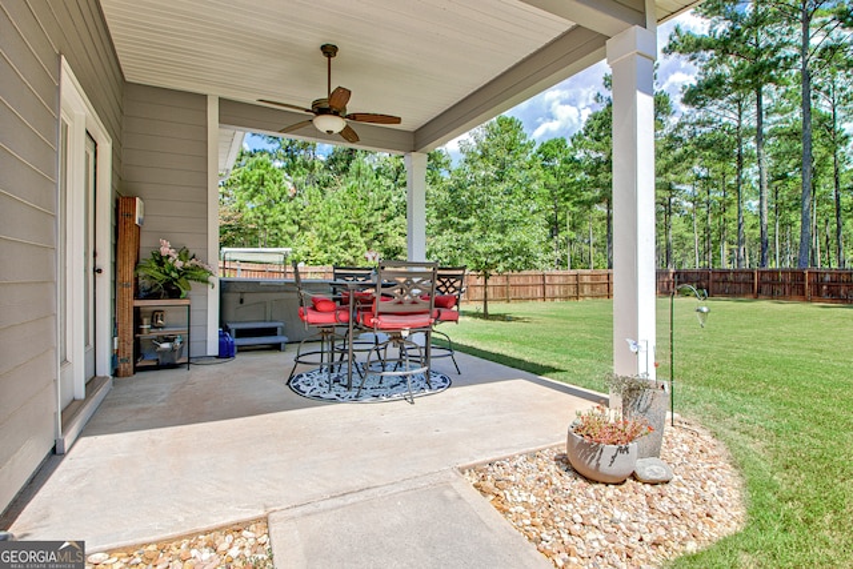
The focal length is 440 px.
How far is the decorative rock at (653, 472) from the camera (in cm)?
206.8
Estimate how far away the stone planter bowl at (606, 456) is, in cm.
199.3
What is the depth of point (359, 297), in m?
3.914
